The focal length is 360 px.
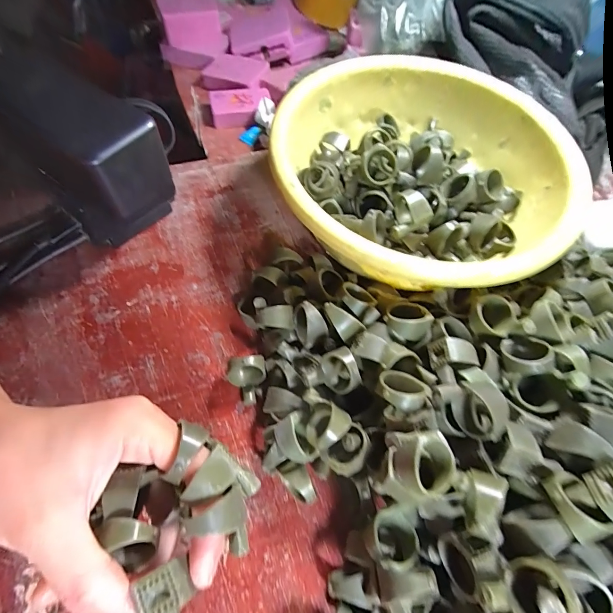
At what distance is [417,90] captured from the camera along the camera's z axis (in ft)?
1.082

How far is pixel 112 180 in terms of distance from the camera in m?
0.226

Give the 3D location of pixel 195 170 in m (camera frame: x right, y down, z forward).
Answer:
(-0.106, -0.129, 0.341)

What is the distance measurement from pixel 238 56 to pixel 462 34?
0.279m

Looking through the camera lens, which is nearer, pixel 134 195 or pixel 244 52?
pixel 134 195

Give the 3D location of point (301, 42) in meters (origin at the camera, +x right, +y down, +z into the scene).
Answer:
(-0.007, -0.354, 0.481)

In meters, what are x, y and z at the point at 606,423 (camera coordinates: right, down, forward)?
(0.139, 0.054, 0.165)

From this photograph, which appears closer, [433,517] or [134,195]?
[433,517]

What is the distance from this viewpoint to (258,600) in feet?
0.628

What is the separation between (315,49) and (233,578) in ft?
1.993

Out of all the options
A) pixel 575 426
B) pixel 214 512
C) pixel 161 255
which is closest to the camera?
pixel 214 512

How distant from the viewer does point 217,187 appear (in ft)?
1.088

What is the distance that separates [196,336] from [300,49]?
448 millimetres

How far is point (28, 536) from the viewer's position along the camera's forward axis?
0.421 ft

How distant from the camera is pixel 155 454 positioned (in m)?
0.153

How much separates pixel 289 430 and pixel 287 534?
0.061 meters

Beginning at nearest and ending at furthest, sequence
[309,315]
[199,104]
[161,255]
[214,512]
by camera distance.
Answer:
[214,512] < [309,315] < [161,255] < [199,104]

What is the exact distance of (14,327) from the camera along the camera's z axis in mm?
254

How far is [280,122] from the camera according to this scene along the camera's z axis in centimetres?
26.1

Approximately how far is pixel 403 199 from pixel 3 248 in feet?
0.993

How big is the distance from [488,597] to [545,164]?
11.52 inches

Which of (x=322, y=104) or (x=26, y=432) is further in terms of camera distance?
(x=322, y=104)

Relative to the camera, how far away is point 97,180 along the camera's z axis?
215 millimetres
